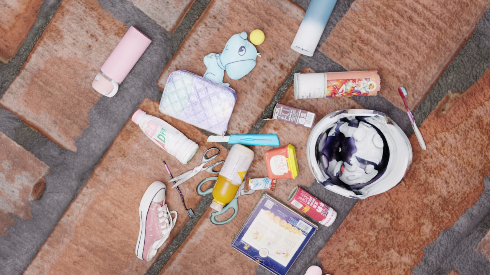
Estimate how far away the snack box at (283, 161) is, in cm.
95.9
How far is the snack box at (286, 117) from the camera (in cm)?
92.6
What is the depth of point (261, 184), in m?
0.961
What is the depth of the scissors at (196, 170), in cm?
99.9
